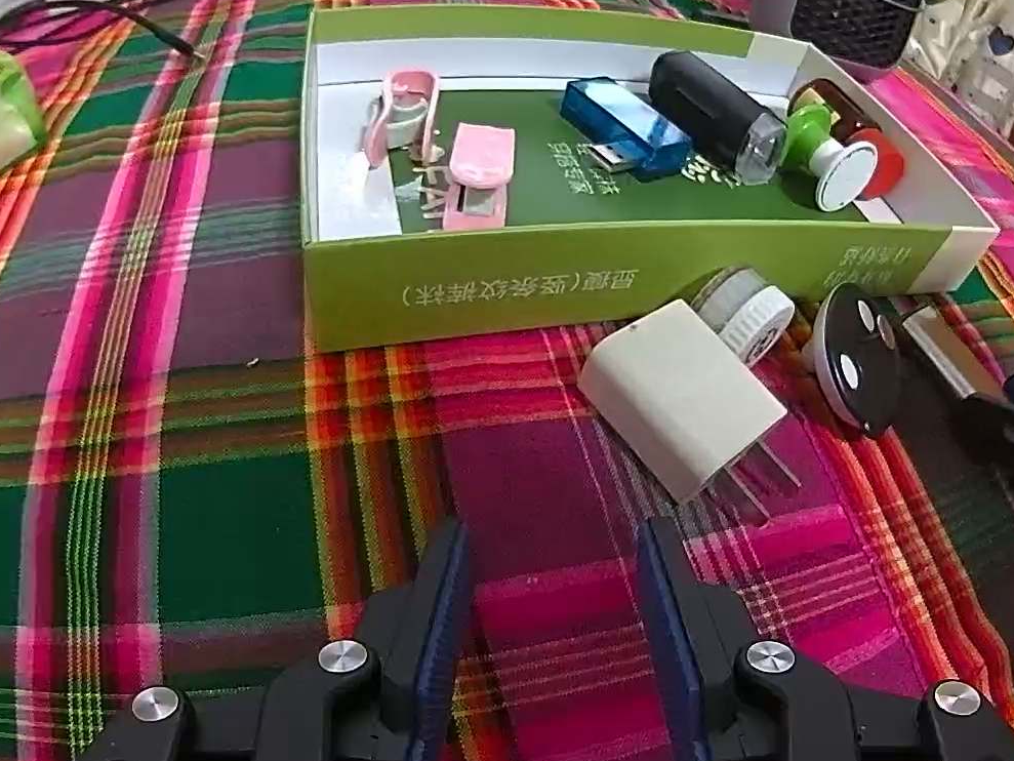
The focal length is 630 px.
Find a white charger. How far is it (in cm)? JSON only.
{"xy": [661, 377], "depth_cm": 13.8}
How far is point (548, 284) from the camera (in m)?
0.15
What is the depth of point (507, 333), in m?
0.16
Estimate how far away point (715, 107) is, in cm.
22.0
